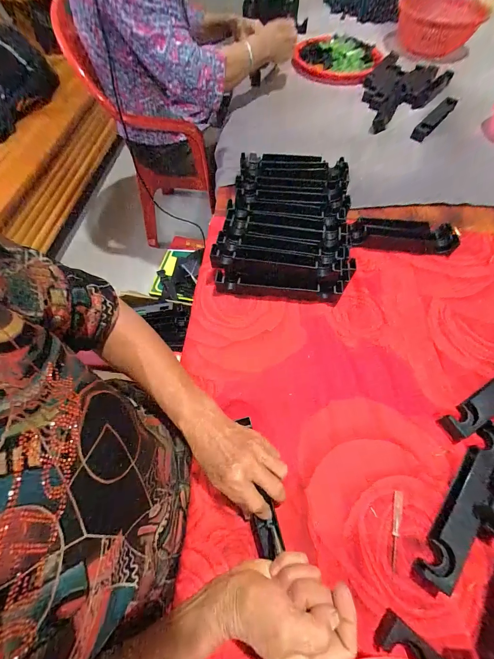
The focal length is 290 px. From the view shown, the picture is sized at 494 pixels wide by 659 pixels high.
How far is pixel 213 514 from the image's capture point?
334 mm

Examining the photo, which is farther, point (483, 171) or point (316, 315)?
point (483, 171)

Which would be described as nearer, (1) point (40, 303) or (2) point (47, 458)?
(2) point (47, 458)

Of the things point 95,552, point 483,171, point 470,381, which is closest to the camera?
point 95,552

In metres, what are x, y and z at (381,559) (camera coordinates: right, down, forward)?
(0.148, 0.253, 0.317)

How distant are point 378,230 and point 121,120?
770 mm

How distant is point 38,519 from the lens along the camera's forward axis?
0.565 feet

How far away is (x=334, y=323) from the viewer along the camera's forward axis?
1.439 ft

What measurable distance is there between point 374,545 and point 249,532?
0.140m

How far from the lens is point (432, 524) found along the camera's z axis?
325mm

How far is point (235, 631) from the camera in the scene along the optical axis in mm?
233

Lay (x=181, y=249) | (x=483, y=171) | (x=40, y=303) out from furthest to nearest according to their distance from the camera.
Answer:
1. (x=181, y=249)
2. (x=483, y=171)
3. (x=40, y=303)

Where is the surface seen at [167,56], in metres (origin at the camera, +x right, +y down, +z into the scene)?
(-0.166, -0.571, 0.604)

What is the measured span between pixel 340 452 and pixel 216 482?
0.157 metres

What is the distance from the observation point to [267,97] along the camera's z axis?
2.554 ft

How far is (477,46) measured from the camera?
888 mm

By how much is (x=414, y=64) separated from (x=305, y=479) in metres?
1.209

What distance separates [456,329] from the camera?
1.464ft

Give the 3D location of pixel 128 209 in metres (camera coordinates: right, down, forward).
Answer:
(-0.482, -0.488, 1.169)

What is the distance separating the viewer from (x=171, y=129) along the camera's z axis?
0.813m

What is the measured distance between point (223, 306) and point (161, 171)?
0.731 meters

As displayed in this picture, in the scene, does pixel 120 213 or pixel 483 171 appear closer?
pixel 483 171

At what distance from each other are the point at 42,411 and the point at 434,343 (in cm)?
48.3
